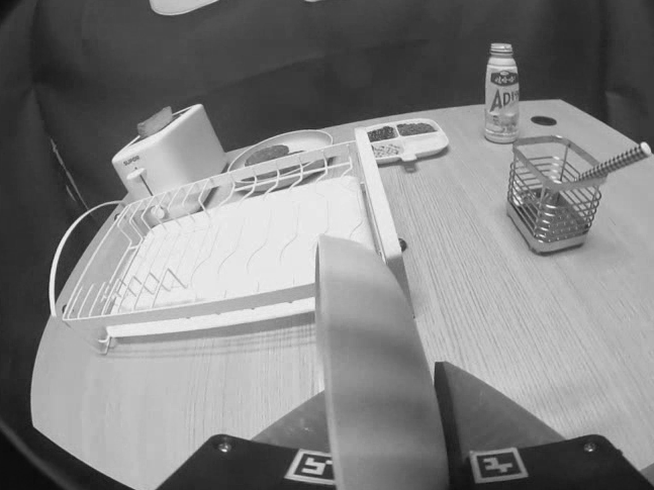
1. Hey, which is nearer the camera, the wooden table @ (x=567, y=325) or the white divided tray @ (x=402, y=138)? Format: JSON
{"result": "wooden table"}
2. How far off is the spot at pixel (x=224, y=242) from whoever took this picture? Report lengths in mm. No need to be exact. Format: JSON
{"result_mm": 426}
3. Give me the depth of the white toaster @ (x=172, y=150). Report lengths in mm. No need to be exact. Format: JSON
{"result_mm": 462}
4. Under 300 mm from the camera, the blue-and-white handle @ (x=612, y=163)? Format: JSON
{"result": true}
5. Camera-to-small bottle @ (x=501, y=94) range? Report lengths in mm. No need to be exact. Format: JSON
{"result_mm": 404}
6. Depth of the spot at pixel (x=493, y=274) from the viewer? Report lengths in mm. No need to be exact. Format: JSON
{"result_mm": 276}
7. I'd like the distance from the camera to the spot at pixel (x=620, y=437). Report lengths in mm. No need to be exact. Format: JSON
{"result_mm": 114}
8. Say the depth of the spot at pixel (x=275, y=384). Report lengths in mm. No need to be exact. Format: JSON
{"result_mm": 250}
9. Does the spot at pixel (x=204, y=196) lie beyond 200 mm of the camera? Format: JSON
{"result": true}
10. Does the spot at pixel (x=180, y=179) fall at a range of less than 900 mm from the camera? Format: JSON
{"result": true}
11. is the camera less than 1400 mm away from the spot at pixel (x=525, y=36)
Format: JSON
{"result": true}
